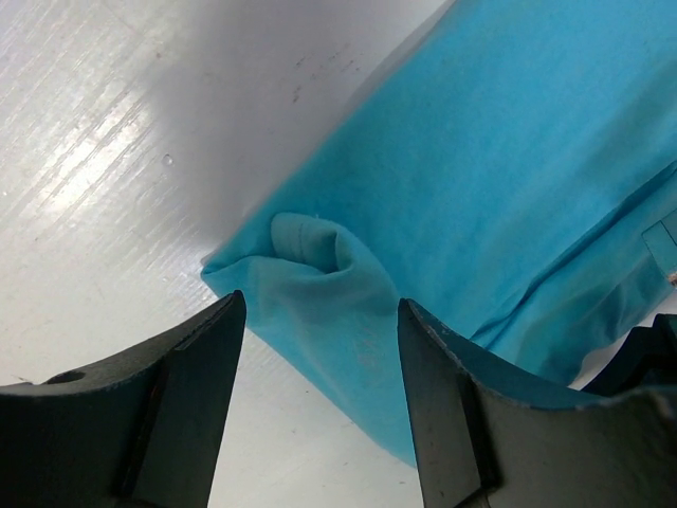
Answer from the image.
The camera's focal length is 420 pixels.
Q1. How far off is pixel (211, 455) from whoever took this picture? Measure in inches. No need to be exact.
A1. approx. 4 inches

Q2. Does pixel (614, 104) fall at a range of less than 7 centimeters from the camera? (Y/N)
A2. N

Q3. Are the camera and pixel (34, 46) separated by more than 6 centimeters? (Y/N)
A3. Y

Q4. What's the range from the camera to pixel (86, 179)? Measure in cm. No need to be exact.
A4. approx. 14 centimeters

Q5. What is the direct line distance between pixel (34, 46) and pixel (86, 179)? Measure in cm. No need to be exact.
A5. approx. 4 centimeters

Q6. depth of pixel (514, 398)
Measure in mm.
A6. approx. 63 millimeters

